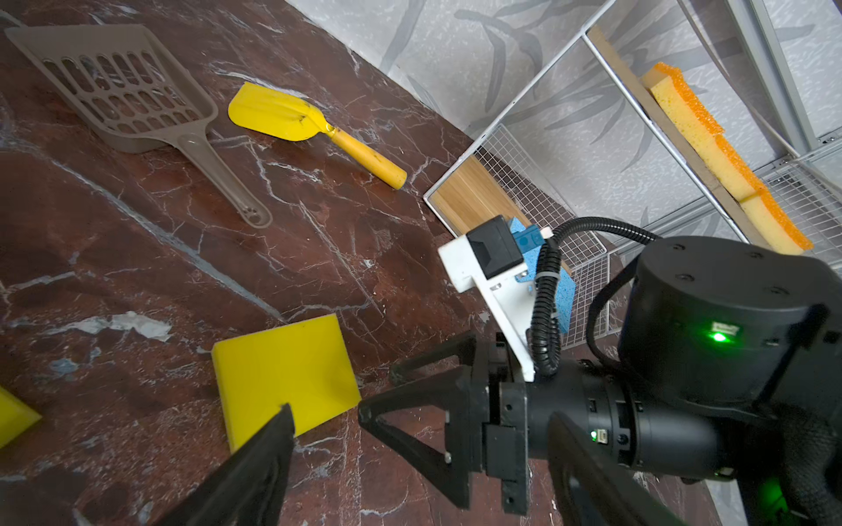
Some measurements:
In a 180-degree rotated copy of this photo, is the gripper to the left of the thick yellow sponge near column 758, row 203?
Answer: no
Is the strip of image to the left of the orange-faced pale foam sponge near column 665, row 83 narrower than the strip to its right?
Answer: no
Counting everything to the gripper's left as seen by the camera, is the orange-faced pale foam sponge near column 665, row 83 one of the things counted?
Answer: no
